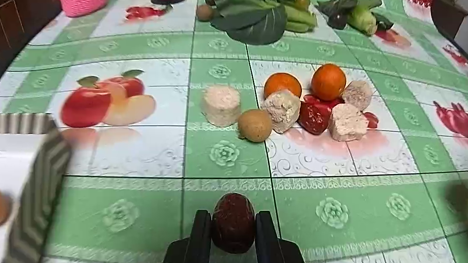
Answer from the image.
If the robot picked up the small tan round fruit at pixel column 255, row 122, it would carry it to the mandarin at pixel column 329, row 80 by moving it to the right in the frame.
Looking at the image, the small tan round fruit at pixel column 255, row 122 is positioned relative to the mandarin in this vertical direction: down.
